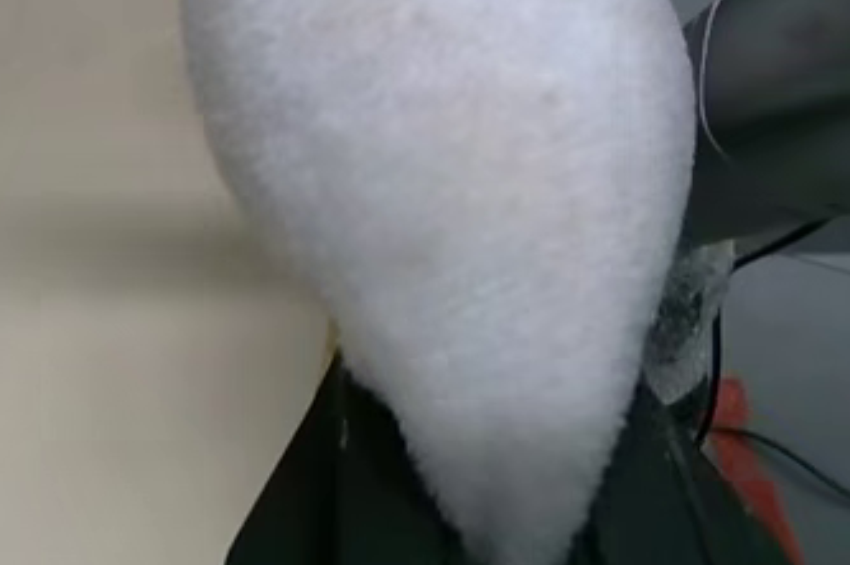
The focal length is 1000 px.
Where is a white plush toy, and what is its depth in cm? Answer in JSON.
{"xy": [436, 57], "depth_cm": 6.3}
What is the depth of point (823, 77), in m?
0.306
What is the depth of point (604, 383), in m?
0.064
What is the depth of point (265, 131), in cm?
6.7
